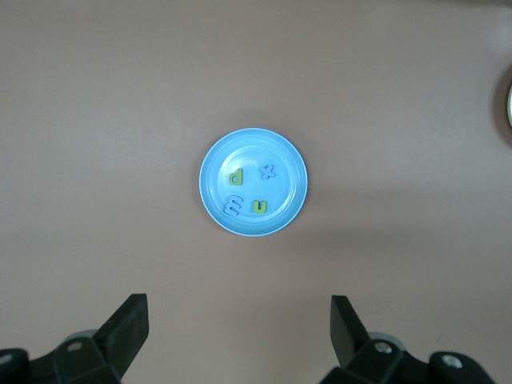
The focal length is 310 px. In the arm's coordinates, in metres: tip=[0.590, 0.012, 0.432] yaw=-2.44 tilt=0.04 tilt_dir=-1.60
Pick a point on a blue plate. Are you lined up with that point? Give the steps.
Blue plate: pixel (253, 176)
Where the gripper would land: (247, 215)
Error right in the picture ≈ 0.013 m
Error up in the picture ≈ 0.074 m
Picture right, in the arm's axes = (cos(yaw), sin(yaw)) = (cos(-2.44), sin(-2.44)) = (-0.764, -0.645)
Picture up, in the arm's axes = (-sin(yaw), cos(yaw)) = (0.645, -0.764)
Move = error right · picture right + error up · picture up = 0.013 · (-0.764, -0.645) + 0.074 · (0.645, -0.764) = (0.038, -0.065) m
New position = tip + move = (0.590, 0.012) + (0.038, -0.065) = (0.628, -0.053) m
Length of the move = √(0.038² + (-0.065)²) = 0.075 m
Lined up (within 0.02 m)? 0.075 ≥ 0.02, so no
